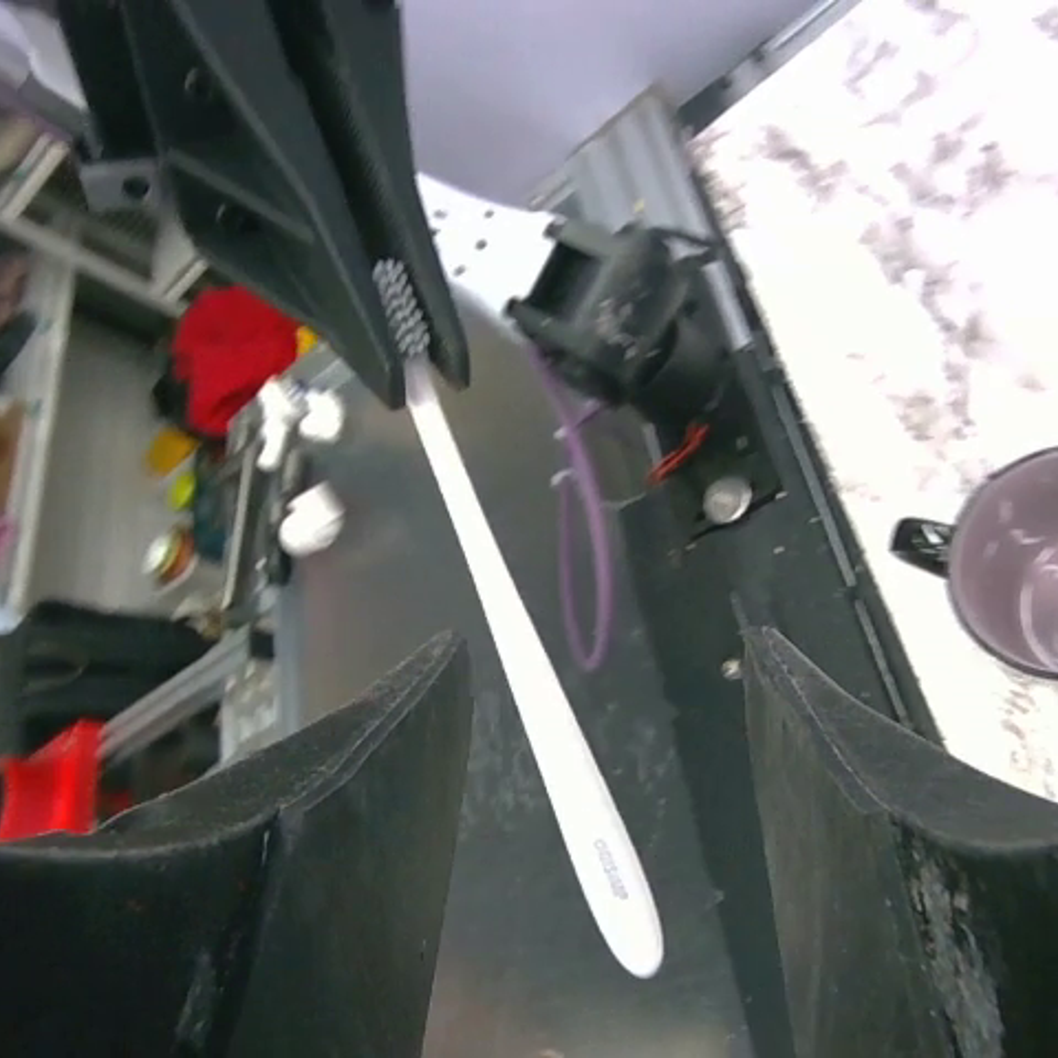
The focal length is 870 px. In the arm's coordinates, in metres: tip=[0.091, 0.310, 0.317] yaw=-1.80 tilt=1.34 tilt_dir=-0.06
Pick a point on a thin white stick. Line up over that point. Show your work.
Thin white stick: at (613, 880)
Where the gripper would land: (1031, 808)
Gap right in the picture: about -0.051 m
Gap up in the picture: about -0.033 m
Picture right, in the arm's axes = (cos(yaw), sin(yaw)) = (cos(-1.80), sin(-1.80)) = (-0.227, -0.974)
Picture up, in the arm's axes = (-sin(yaw), cos(yaw)) = (0.974, -0.227)
Move = gap right * picture right + gap up * picture up = -0.051 * (-0.227, -0.974) + (-0.033) * (0.974, -0.227) = (-0.021, 0.057) m
Target = tip + move = (0.091, 0.310) + (-0.021, 0.057) = (0.070, 0.367) m
Distance to move = sqrt((-0.021)^2 + 0.057^2) = 0.061 m
Lined up before the move (within 0.02 m)? 0.061 >= 0.02, so no
